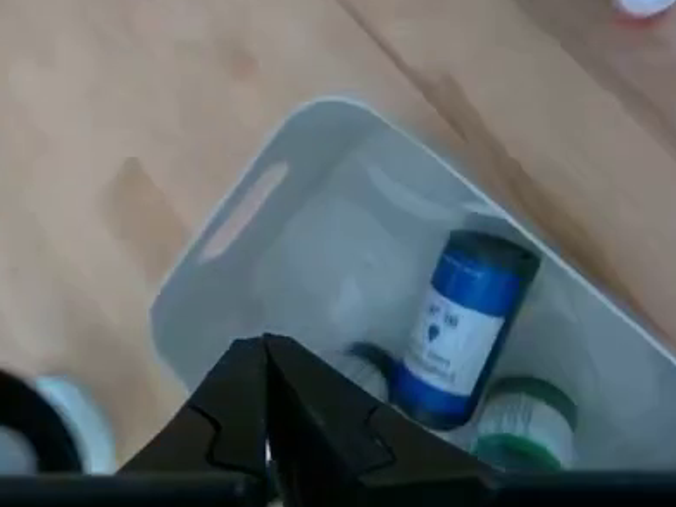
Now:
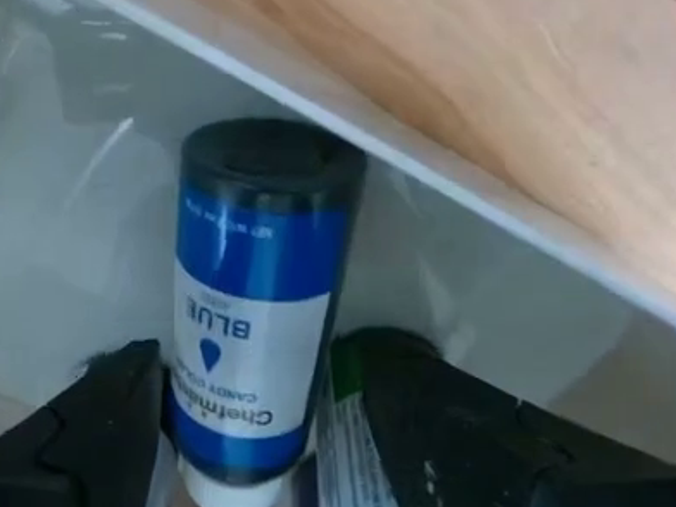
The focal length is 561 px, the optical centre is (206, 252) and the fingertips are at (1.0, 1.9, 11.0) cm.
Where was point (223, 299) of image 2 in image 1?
[449, 304]
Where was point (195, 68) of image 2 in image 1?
[465, 195]
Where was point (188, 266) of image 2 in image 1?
[436, 286]
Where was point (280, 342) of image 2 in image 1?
[471, 335]
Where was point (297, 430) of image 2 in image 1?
[467, 397]
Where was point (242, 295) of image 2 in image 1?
[460, 303]
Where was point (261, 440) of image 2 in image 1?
[447, 395]
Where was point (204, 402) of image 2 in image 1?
[421, 361]
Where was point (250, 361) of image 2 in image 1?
[453, 340]
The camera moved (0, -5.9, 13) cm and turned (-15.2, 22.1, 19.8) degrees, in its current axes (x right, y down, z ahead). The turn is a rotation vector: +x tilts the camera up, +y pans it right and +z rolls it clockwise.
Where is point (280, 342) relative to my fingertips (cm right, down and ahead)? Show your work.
Match in image 1: (471, 335)
Lens distortion: small
Without the rotation = (471, 335) rotated by (15.2, -22.1, -19.8) degrees = (228, 134)
Parallax in y = 134 - 342 = -208 px
Pixels from centre = 134 - 252 = -118 px
Depth = (focal length * move down - pixels from centre * move ahead) / parallax = (561 * (-5.9) - (-118) * 13) / (-208) = (-3309.9 - (-1534)) / (-208) = -1775.9 / (-208) = 8.5 cm
Right of the camera = (x - centre x) * depth / focal length = (280 - 206) * 8.5 / 561 = 1.1 cm
Down from the camera = (y - centre y) * depth / focal length = (342 - 252) * 8.5 / 561 = 1.4 cm
From the fingertips = (right, down, depth) - fingertips = (1.1, 1.4, 8.5) - (1.0, 1.9, 11.0) = (0.1, -0.5, -2.5) cm
Between the fingers? maybe
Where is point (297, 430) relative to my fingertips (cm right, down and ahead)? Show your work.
Match in image 1: (467, 397)
Lens distortion: small
Without the rotation = (467, 397) rotated by (15.2, -22.1, -19.8) degrees = (240, 189)
Parallax in y = 189 - 430 = -241 px
Pixels from centre = 189 - 252 = -63 px
Depth = (focal length * move down - pixels from centre * move ahead) / parallax = (561 * (-5.9) - (-63) * 13) / (-241) = (-3309.9 - (-819)) / (-241) = -2490.9 / (-241) = 10.3 cm
Right of the camera = (x - centre x) * depth / focal length = (297 - 206) * 10.3 / 561 = 1.7 cm
Down from the camera = (y - centre y) * depth / focal length = (430 - 252) * 10.3 / 561 = 3.3 cm
From the fingertips = (right, down, depth) - fingertips = (1.7, 3.3, 10.3) - (1.0, 1.9, 11.0) = (0.7, 1.4, -0.7) cm
Between the fingers? maybe
